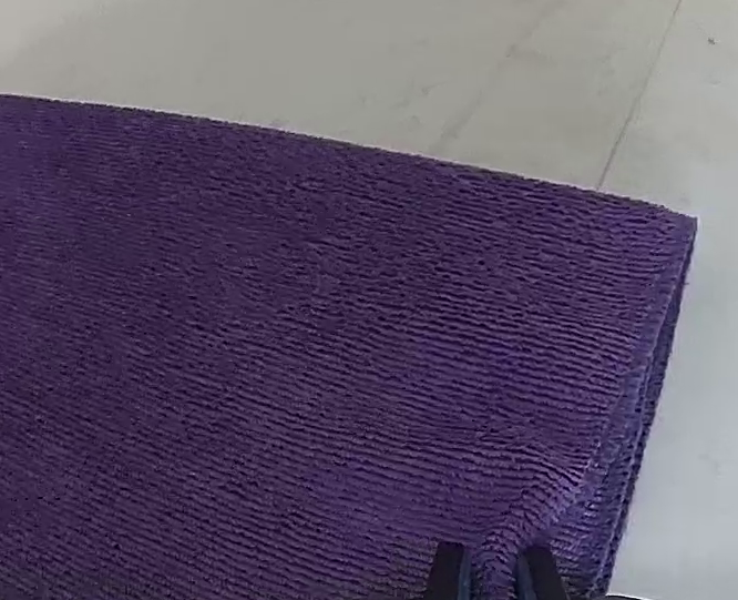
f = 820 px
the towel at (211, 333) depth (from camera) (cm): 20.9
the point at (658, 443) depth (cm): 18.0
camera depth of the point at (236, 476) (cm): 18.3
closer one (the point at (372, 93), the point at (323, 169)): point at (323, 169)
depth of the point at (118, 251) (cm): 23.2
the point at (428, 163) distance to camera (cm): 22.7
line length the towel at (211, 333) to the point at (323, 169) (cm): 5.8
